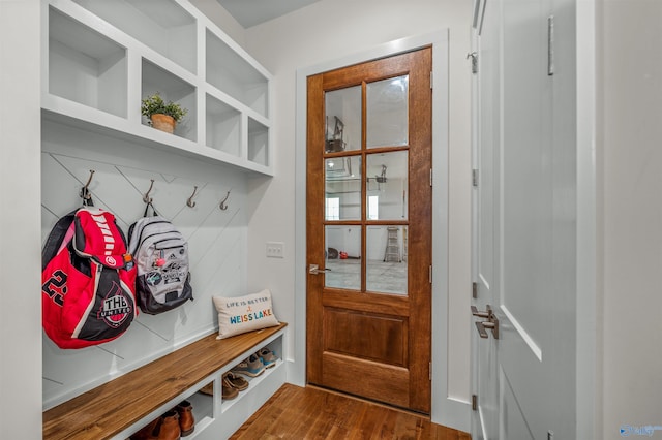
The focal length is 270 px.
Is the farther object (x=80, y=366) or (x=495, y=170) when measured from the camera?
(x=80, y=366)

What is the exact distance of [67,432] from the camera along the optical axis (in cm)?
97

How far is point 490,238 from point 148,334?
1740 mm

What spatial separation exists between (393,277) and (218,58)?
6.02 ft

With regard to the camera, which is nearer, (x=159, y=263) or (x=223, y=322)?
(x=159, y=263)

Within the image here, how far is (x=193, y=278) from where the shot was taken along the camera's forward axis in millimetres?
1736

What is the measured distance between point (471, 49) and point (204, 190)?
1.82 m

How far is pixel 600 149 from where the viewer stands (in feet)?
1.27

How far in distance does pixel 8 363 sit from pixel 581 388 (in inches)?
49.4

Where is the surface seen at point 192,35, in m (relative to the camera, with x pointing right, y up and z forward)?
(-0.76, 1.01, 1.50)

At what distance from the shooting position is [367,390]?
1756 mm

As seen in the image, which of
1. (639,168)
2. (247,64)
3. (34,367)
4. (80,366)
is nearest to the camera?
(639,168)

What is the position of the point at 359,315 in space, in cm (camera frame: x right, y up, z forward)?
(19, -63, 181)

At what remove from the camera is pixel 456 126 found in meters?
1.59

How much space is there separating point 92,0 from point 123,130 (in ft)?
2.37

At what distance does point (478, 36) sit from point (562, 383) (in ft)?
4.99

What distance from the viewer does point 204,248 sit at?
182 cm

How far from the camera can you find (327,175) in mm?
1923

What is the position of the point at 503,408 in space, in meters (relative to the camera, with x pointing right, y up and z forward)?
(0.54, -0.59, 0.85)

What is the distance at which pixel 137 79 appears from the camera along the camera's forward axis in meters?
1.17

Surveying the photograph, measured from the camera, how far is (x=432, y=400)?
161cm

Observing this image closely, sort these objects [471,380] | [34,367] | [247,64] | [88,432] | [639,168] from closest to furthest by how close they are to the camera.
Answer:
[639,168], [34,367], [88,432], [471,380], [247,64]
